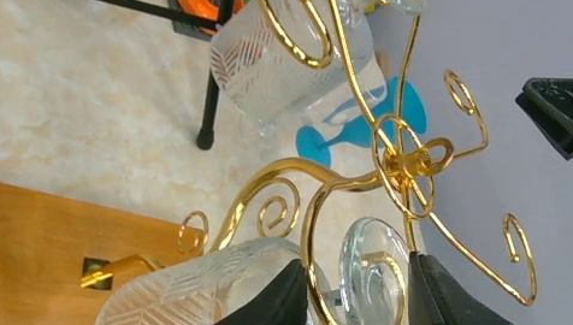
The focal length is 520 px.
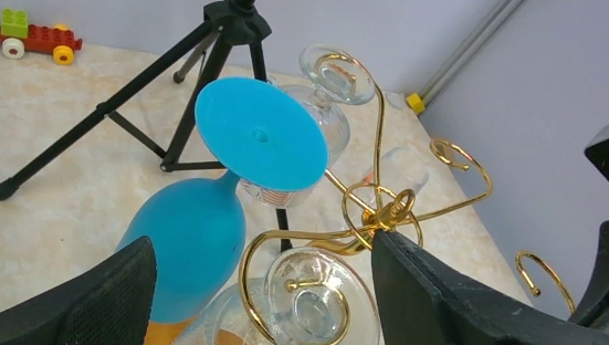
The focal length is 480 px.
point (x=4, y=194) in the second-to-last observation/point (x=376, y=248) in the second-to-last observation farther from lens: point (x=4, y=194) in the second-to-last observation
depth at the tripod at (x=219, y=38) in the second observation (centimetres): 47.5
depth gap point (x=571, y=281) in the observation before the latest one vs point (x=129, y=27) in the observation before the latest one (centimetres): 20.5
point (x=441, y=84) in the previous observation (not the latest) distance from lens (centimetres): 99.2
